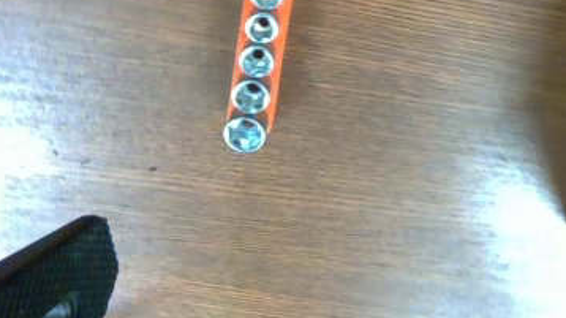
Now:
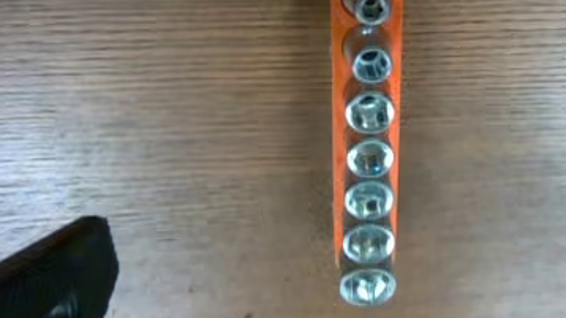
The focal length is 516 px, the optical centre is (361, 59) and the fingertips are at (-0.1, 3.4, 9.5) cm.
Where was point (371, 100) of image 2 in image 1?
out of view
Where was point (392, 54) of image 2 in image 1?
out of view
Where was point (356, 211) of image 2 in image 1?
[246, 68]
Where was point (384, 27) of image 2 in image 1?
out of view
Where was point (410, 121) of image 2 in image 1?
[299, 25]
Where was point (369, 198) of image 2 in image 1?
[256, 60]
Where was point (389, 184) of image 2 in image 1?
[273, 53]
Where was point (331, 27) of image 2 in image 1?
out of view
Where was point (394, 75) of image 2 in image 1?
out of view
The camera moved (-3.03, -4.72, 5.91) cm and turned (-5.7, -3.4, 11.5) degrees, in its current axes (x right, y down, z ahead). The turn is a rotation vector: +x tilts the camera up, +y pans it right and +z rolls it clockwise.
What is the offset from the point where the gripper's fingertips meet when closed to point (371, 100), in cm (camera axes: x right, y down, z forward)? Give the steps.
Same point in image 1: out of view, so can't triangulate
Depth by eye: about 12.0 cm
Right of the camera = (x - centre x) * depth / focal length = (371 - 361) * 12.0 / 516 = 0.2 cm
Down from the camera = (y - centre y) * depth / focal length = (100 - 59) * 12.0 / 516 = 1.0 cm
Offset = (right, down, depth) - fingertips = (0.2, 1.0, 12.0) - (-0.1, 3.4, 9.5) = (0.3, -2.4, 2.5) cm
If I closed now, would that point be between the fingertips? no
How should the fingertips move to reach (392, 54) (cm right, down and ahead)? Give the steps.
Same point in image 1: out of view, so can't triangulate
Depth by eye: about 11.8 cm
Right of the camera = (x - centre x) * depth / focal length = (392 - 361) * 11.8 / 516 = 0.7 cm
Down from the camera = (y - centre y) * depth / focal length = (54 - 59) * 11.8 / 516 = -0.1 cm
Offset = (right, down, depth) - fingertips = (0.7, -0.1, 11.8) - (-0.1, 3.4, 9.5) = (0.8, -3.5, 2.3) cm
If I closed now, would that point be between the fingertips? no
